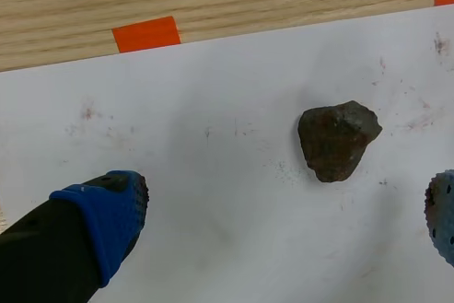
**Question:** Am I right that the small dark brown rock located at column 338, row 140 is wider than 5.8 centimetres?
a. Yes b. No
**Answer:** b.

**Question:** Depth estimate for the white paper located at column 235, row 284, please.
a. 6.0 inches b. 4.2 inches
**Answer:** a.

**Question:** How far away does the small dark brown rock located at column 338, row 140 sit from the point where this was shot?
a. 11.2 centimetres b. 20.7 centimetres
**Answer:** a.

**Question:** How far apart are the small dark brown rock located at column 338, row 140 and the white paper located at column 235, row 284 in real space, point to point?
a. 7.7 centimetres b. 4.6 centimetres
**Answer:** a.

